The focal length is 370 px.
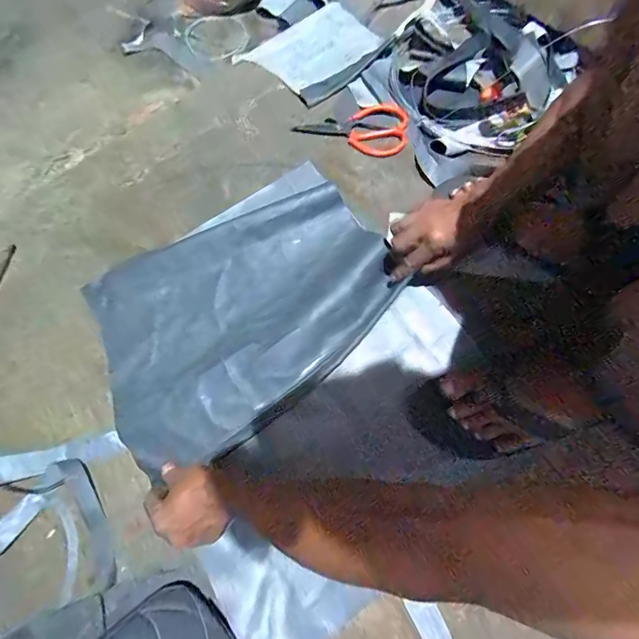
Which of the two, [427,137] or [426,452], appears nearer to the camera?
[426,452]

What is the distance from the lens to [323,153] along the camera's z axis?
2.148 feet

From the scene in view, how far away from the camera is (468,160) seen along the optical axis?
1.991 feet

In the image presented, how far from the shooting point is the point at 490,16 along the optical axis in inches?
27.51

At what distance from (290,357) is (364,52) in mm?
599

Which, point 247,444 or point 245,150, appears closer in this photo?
point 247,444

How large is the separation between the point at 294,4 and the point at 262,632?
1.257m

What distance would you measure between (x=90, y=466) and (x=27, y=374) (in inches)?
7.08

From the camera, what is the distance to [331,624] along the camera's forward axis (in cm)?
43.4

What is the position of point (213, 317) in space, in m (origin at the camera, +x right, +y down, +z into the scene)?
(-0.161, -0.003, 0.568)

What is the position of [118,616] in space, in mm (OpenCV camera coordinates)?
(-225, 333, 416)

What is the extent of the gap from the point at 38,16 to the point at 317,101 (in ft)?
3.402

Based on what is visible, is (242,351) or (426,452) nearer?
(426,452)

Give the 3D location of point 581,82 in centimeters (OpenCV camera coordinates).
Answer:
(27.3, -24.8, 38.8)

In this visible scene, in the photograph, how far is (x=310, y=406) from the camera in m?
0.518

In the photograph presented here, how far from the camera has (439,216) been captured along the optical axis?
48.4 cm

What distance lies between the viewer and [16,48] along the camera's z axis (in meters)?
0.993

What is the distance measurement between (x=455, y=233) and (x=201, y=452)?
44.4 centimetres

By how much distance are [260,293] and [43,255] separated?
1.223 ft

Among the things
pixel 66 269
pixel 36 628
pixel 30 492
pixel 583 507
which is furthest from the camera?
pixel 66 269

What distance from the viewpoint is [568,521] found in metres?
0.217

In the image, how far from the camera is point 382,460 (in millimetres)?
476

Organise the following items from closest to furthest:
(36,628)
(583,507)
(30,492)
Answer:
(583,507) < (36,628) < (30,492)
